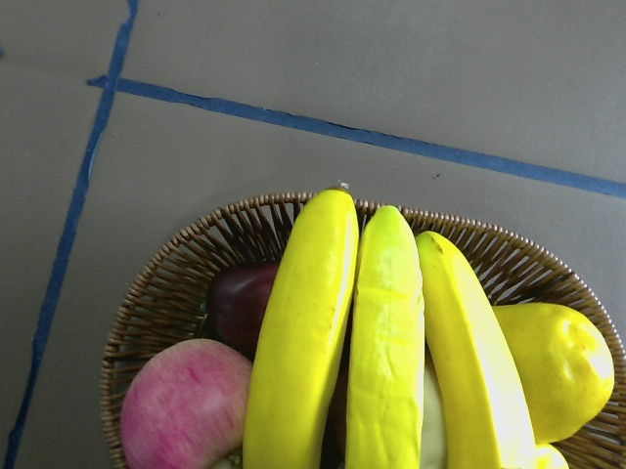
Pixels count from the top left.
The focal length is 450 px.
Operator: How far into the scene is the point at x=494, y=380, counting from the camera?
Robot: 21.3 centimeters
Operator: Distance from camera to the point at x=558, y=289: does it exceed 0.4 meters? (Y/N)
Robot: N
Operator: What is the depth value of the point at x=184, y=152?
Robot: 32.2 centimeters
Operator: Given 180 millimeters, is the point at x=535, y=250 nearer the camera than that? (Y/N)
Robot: N
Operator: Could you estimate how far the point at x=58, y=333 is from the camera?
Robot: 31.4 centimeters
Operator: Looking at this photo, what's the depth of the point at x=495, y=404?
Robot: 20.8 centimeters
